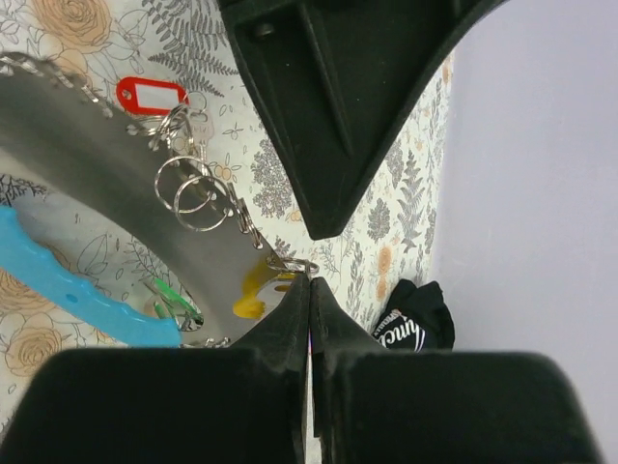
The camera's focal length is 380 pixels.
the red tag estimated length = 46 mm
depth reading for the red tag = 239 mm
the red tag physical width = 23 mm
